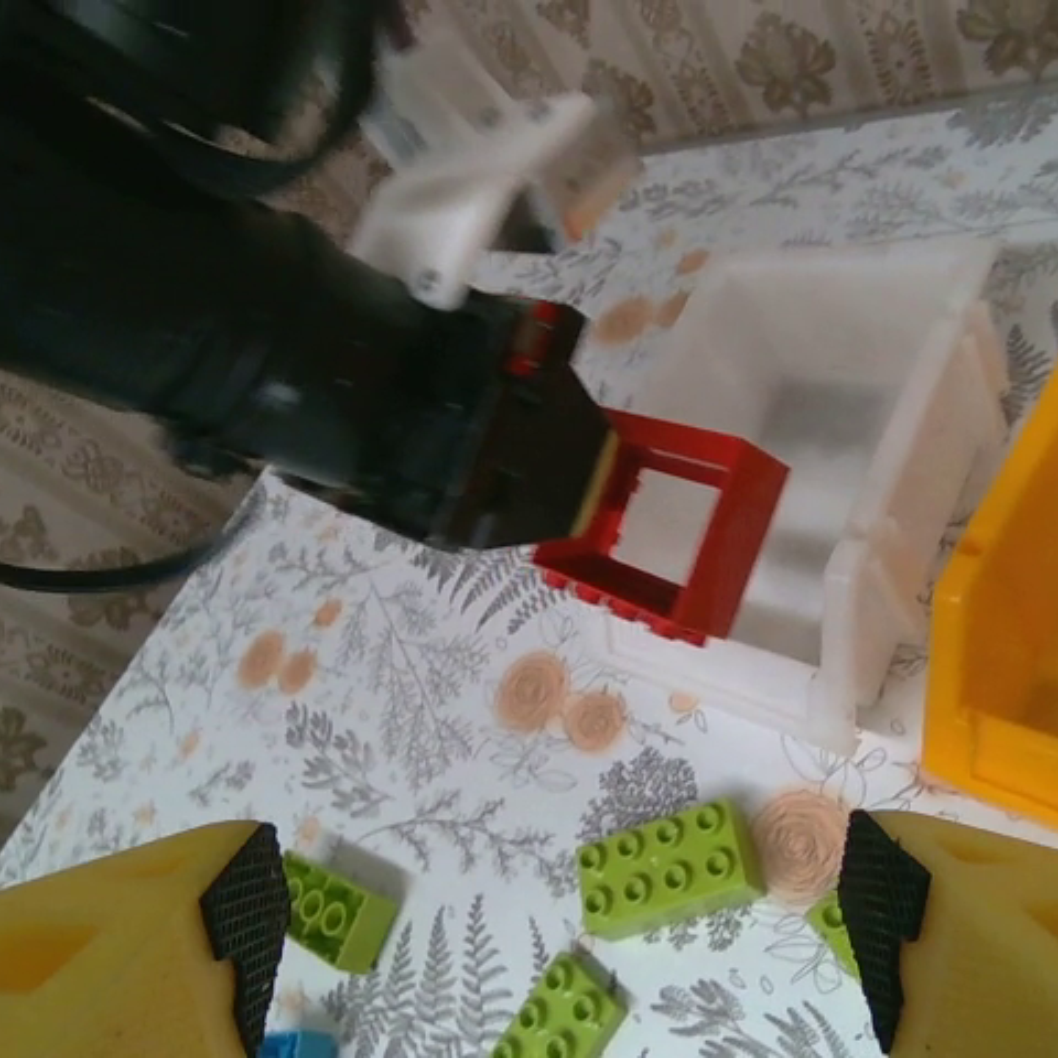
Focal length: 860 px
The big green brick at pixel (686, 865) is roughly 1.3 inches across.
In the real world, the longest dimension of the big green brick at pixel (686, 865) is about 2.5 inches.
